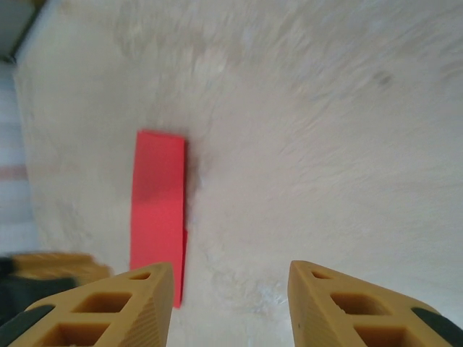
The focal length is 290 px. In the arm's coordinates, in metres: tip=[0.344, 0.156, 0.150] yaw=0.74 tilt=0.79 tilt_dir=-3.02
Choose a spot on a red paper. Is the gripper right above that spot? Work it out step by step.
Red paper: pixel (158, 241)
Going straight down, the gripper lands at: (357, 213)
Error right in the image: about -0.231 m
Error up in the image: about -0.063 m
Image right, in the arm's axes = (cos(yaw), sin(yaw)) = (cos(0.74), sin(0.74)) = (0.738, 0.674)
Image up, in the arm's axes = (-sin(yaw), cos(yaw)) = (-0.674, 0.738)
Move = error right * image right + error up * image up = -0.231 * (0.738, 0.674) + (-0.063) * (-0.674, 0.738) = (-0.128, -0.202) m
Target = tip + move = (0.344, 0.156) + (-0.128, -0.202) = (0.216, -0.046) m
Distance to move = sqrt((-0.128)^2 + (-0.202)^2) = 0.239 m
Lined up (within 0.02 m)? 0.239 >= 0.02, so no
